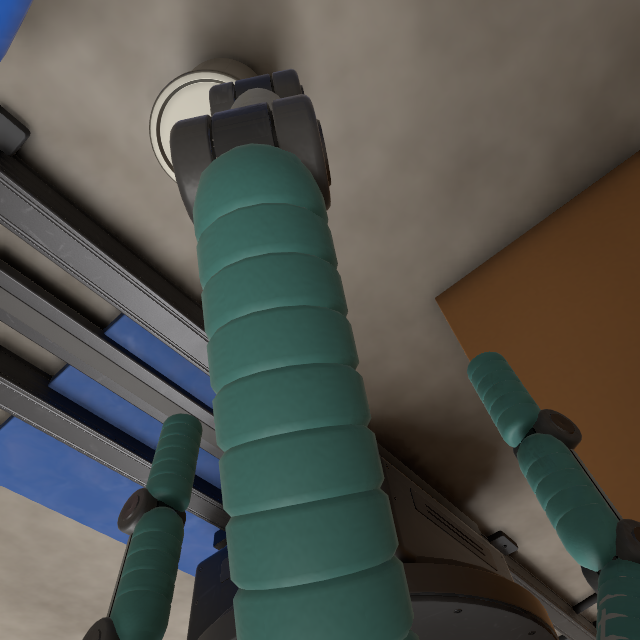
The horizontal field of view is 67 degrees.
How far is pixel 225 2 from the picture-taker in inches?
15.32

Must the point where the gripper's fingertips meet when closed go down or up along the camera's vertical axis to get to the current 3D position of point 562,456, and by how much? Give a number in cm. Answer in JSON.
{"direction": "down", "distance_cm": 4.0}

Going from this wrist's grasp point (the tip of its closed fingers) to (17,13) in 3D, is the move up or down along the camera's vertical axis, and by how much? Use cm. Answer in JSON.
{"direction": "up", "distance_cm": 18.4}

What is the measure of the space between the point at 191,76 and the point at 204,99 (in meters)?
0.01

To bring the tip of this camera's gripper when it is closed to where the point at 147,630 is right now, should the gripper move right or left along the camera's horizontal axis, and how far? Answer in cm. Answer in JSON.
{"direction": "left", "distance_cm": 4.5}

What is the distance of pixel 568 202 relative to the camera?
0.51 m

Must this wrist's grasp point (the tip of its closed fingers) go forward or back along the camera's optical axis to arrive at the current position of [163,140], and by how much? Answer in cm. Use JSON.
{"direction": "forward", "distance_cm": 15.5}

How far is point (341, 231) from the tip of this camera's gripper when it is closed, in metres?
0.34

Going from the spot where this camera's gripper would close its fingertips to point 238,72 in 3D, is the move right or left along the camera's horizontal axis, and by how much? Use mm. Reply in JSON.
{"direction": "left", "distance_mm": 60}

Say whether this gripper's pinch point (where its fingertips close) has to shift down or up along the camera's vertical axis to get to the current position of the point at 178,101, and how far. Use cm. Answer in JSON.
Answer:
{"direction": "up", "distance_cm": 14.5}

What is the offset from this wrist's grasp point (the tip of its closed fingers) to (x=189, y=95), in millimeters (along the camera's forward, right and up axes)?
(141, -84, 149)

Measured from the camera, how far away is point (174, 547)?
0.15 m

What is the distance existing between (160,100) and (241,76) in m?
0.07

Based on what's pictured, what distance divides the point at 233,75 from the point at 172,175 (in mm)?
79

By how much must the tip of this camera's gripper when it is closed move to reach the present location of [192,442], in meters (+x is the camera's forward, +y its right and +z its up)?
(0.007, -0.047, -0.046)

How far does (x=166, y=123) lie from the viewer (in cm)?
32.5

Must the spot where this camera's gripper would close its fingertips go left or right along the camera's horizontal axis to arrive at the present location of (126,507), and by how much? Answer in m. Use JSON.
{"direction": "left", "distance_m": 0.064}

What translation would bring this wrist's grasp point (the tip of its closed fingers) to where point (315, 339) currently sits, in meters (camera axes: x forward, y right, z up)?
(-0.130, 0.001, -0.001)

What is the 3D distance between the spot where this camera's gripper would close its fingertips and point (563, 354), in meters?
0.30

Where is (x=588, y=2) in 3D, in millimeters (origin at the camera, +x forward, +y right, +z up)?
(410, 228, 270)
